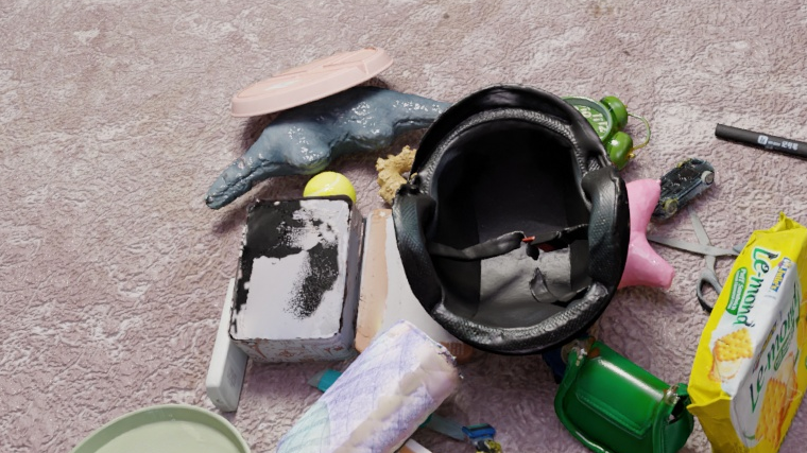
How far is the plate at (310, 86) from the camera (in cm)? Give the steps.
Edge pixels: (231, 109), (389, 55)
Real size across the line of sight ≈ 22.5 cm
Apparent size = √((389 − 231)² + (109 − 55)²) = 167 px
Focal length ≈ 970 px
Depth = focal length × real size ÷ apparent size = 970 × 22.5 ÷ 167 = 130.7 cm
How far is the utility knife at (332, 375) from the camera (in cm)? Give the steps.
Edge pixels: (311, 378), (465, 433)
Real size across the line of sight ≈ 17.5 cm
Apparent size = √((465 − 311)² + (433 − 378)²) = 164 px
Depth = focal length × real size ÷ apparent size = 970 × 17.5 ÷ 164 = 103.5 cm
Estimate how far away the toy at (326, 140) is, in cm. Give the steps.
Edge pixels: (208, 190), (447, 105)
Real size across the line of sight ≈ 33.1 cm
Apparent size = √((447 − 208)² + (190 − 105)²) = 254 px
Depth = focal length × real size ÷ apparent size = 970 × 33.1 ÷ 254 = 126.4 cm
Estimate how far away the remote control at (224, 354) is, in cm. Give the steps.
Edge pixels: (235, 279), (209, 399)
Real size across the line of sight ≈ 13.7 cm
Apparent size = √((235 − 209)² + (399 − 279)²) = 123 px
Depth = focal length × real size ÷ apparent size = 970 × 13.7 ÷ 123 = 108.0 cm
